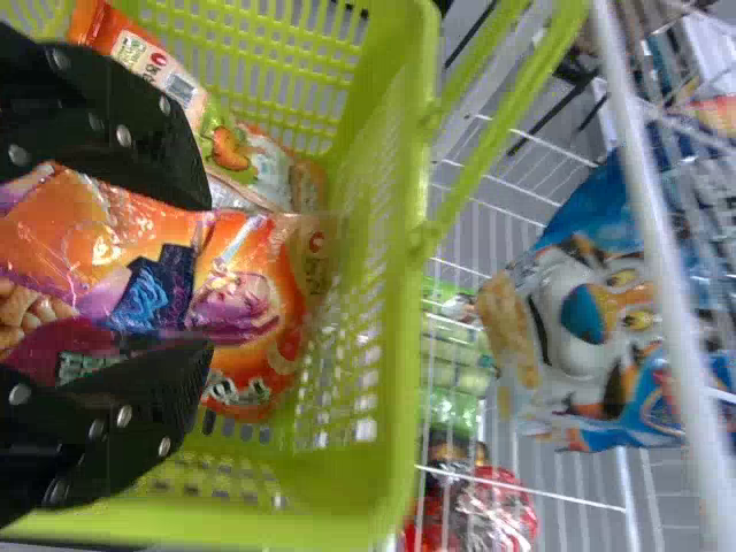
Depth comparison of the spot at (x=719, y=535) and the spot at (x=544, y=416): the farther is the spot at (x=544, y=416).
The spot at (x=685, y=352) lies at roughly 16.9 centimetres from the camera.
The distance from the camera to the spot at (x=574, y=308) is 39.8 centimetres.
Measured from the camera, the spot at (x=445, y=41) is 205.7 centimetres away.
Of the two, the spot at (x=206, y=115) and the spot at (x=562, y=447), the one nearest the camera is the spot at (x=206, y=115).
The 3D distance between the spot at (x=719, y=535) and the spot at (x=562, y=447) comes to 33.3 centimetres.
